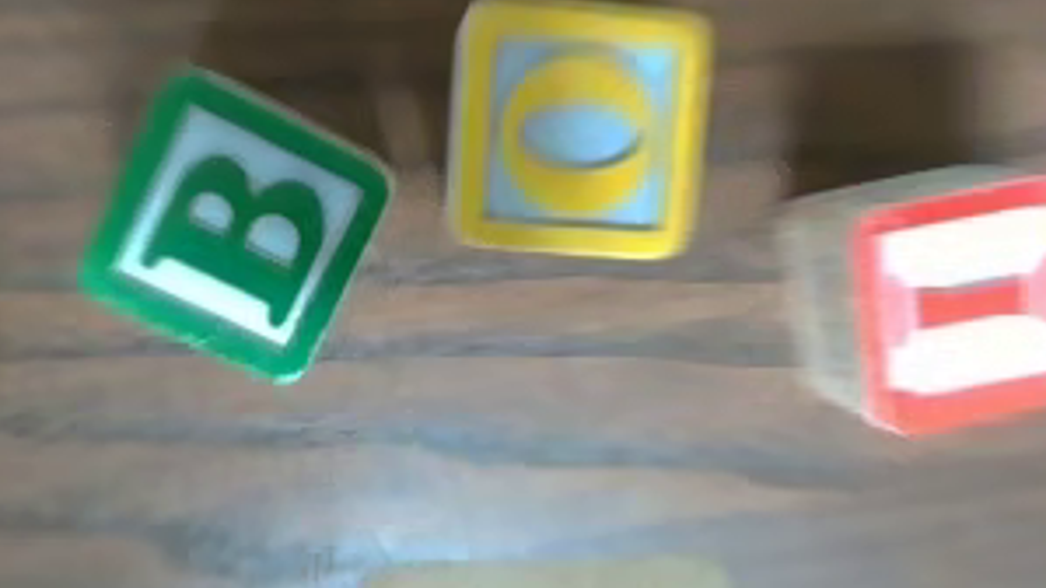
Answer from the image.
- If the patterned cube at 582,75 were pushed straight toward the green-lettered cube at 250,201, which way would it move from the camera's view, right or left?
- Left
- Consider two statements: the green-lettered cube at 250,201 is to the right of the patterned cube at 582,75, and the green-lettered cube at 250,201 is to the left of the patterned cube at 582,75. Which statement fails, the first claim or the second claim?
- The first claim
